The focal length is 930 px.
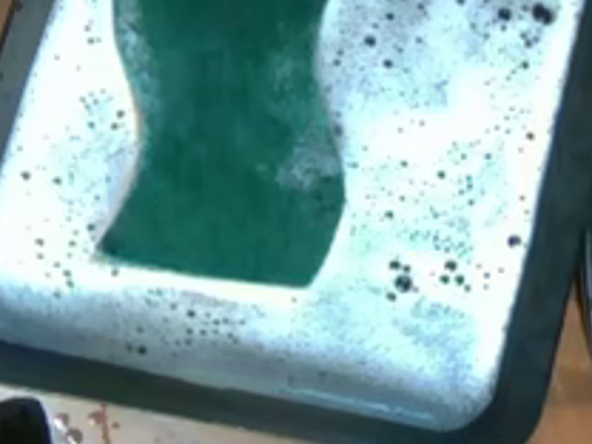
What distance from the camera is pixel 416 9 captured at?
31.4 cm

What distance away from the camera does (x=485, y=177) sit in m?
0.320

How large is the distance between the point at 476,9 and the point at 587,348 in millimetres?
133

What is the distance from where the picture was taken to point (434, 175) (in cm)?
31.8

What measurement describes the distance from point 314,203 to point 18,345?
0.098 metres

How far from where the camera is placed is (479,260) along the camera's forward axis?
0.321 meters

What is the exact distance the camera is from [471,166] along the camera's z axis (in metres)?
0.320

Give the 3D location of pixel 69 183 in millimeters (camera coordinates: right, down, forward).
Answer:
(-69, -13, 301)

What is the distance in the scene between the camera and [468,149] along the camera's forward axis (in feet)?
1.047

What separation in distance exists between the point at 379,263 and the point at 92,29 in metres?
0.120

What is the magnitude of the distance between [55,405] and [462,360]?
0.437ft

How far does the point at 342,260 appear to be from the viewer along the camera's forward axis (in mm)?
314

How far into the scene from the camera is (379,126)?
1.031 feet

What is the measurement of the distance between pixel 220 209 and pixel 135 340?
0.052 m

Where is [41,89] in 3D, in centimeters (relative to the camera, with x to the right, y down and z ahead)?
(-7.7, -4.2, 29.7)

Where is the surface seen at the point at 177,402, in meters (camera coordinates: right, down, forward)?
(-0.035, 0.055, 0.299)

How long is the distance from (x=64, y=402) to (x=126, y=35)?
119 millimetres

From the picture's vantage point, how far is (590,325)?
330 mm
